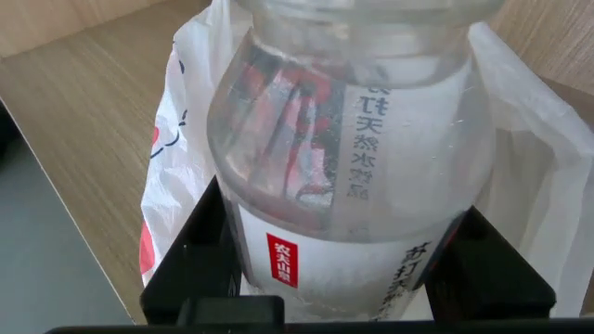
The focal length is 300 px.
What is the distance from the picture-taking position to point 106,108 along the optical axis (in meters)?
0.342

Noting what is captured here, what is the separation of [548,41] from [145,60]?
471 mm

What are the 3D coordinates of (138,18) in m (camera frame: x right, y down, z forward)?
(-0.260, -0.246, 0.497)

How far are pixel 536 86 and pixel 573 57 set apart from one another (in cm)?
3.7

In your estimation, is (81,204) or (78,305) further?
(78,305)

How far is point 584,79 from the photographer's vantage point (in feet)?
0.977

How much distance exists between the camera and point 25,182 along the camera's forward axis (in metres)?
1.047

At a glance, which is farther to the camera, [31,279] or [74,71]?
[31,279]

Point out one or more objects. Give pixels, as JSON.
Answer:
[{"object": "clear bottle", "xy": [352, 186]}]

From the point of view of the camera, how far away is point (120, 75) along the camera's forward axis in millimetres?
384

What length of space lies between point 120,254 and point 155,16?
43.2 cm

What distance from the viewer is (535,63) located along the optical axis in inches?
12.59

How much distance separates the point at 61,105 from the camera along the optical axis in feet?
1.134

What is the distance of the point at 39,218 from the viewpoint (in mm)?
951

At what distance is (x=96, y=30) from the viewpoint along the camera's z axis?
0.466m

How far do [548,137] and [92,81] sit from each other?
53.5 centimetres

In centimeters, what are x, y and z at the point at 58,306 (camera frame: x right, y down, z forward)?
(-61.6, 36.6, 77.6)

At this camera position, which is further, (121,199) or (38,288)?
(38,288)
